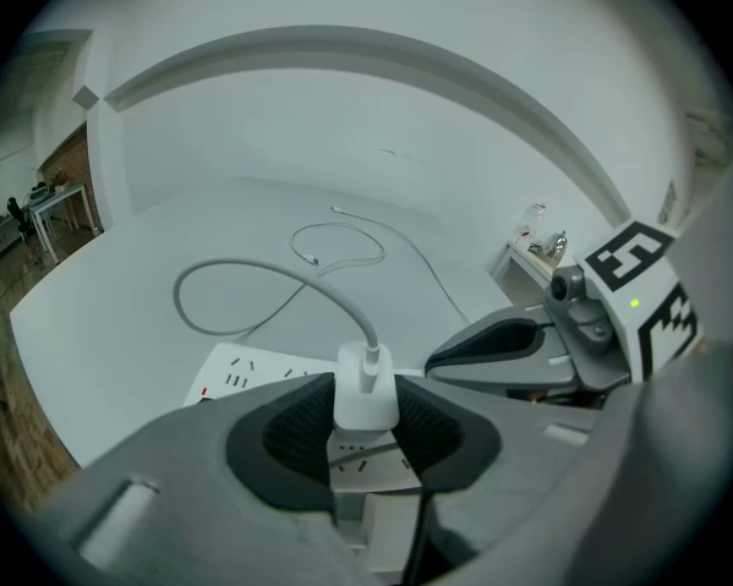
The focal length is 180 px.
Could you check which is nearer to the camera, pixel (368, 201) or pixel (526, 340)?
Pixel (526, 340)
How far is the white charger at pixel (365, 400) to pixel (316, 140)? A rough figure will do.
106 cm
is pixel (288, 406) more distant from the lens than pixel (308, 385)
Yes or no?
No
